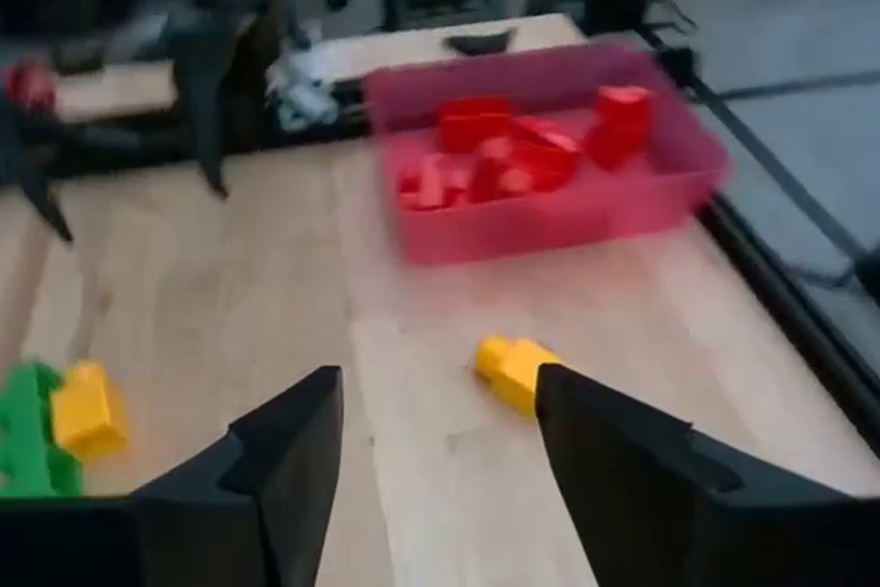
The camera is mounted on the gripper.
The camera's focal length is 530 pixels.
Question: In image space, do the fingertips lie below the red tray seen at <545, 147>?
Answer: yes

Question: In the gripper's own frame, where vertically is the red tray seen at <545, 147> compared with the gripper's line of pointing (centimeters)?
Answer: 1.5 centimeters up

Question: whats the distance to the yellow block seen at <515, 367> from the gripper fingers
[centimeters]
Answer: approximately 23.0 centimeters

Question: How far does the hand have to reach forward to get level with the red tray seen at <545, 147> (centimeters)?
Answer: approximately 38.2 centimeters

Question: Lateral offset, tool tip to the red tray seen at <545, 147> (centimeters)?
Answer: 12.3 centimeters to the right

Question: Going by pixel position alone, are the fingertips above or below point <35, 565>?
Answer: above

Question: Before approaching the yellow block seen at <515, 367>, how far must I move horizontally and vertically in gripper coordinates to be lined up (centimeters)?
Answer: 6.6 centimeters to the right, 10.1 centimeters down

